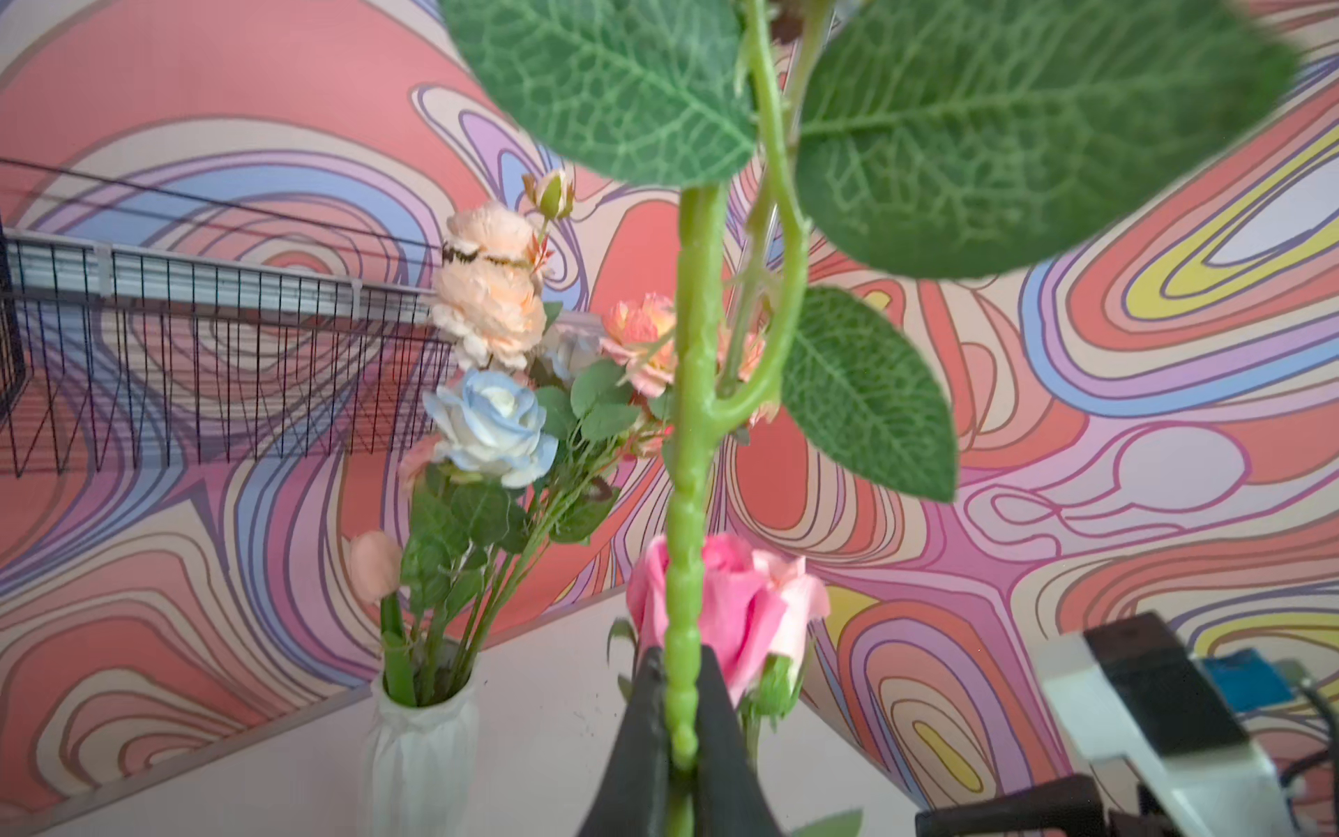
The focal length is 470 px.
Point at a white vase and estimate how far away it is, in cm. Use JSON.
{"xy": [420, 742], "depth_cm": 32.2}
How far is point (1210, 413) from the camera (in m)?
0.46
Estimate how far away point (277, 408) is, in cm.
45.3
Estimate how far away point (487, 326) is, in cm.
28.3
